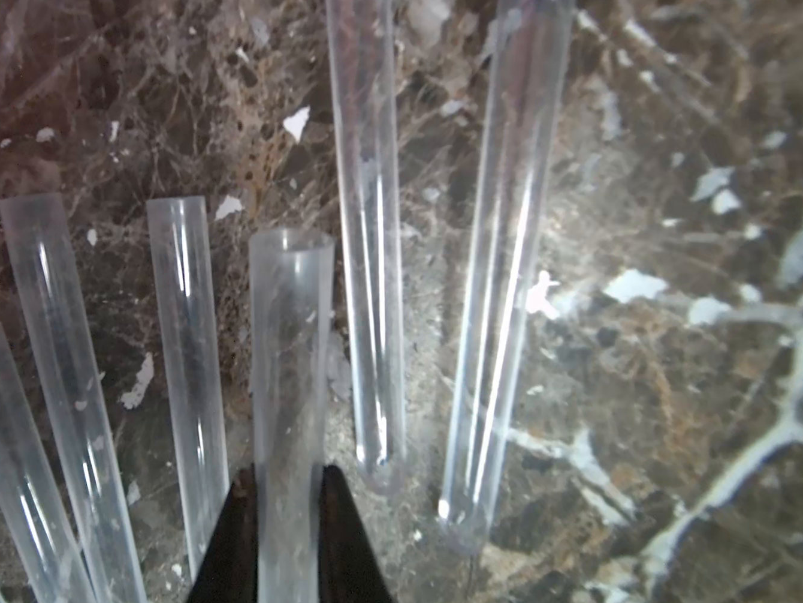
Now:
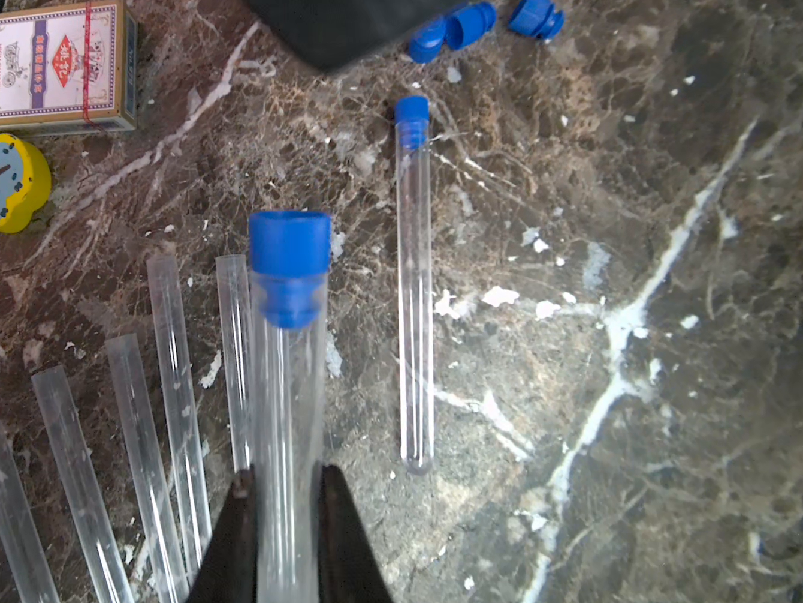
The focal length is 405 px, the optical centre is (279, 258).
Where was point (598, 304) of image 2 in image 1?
[795, 306]
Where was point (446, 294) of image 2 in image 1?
[543, 278]
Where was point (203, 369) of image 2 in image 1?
[124, 382]
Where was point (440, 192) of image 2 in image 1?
[566, 89]
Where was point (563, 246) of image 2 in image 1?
[766, 204]
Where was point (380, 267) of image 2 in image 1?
[435, 227]
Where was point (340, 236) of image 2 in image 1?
[368, 166]
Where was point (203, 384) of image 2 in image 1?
[125, 403]
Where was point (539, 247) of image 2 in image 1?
[723, 205]
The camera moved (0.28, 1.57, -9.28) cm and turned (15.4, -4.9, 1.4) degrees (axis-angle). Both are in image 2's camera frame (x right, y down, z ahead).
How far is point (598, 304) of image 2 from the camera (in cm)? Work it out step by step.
Same point in image 1: (795, 306)
Lens distortion: small
With the camera's turn undone = (795, 306) rotated by (-15.4, 4.9, -1.4) degrees = (945, 421)
Disparity in x = 945 − 598 = 347 px
Pixels from centre = 945 − 279 = 666 px
Depth = (focal length × move right − pixels from centre × move ahead) / disparity = (405 × 0.28 − 666 × (-9.28)) / 347 = (113.4 − (-6180.48)) / 347 = 6293.88 / 347 = 18.1 cm
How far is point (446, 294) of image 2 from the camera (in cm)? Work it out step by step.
Same point in image 1: (543, 278)
Lens distortion: small
With the camera's turn undone = (543, 278) rotated by (-15.4, 4.9, -1.4) degrees = (613, 389)
Disparity in x = 613 − 446 = 167 px
Pixels from centre = 613 − 279 = 334 px
Depth = (focal length × move right − pixels from centre × move ahead) / disparity = (405 × 0.28 − 334 × (-9.28)) / 167 = (113.4 − (-3099.52)) / 167 = 3212.92 / 167 = 19.2 cm
